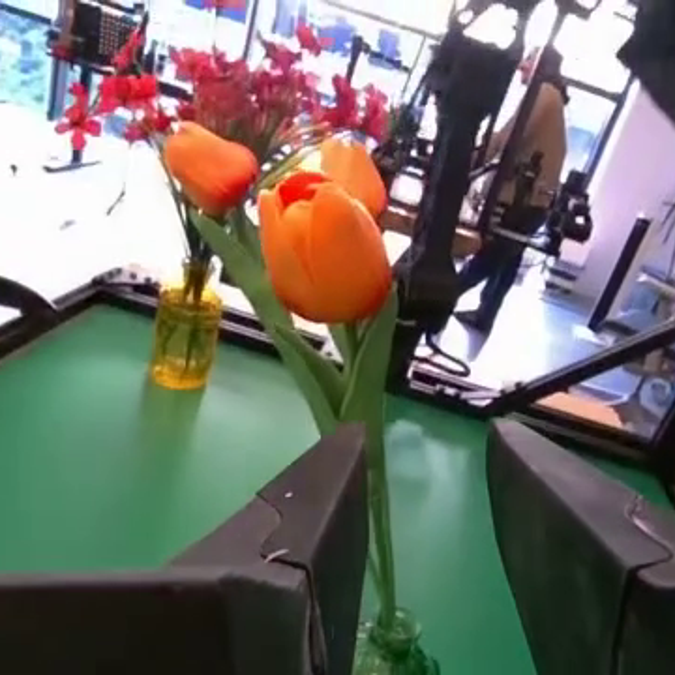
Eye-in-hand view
From the image, the width of the orange tulips is estimated at 3.2 centimeters.
From where the picture was taken, the orange tulips is about 15.8 centimeters away.
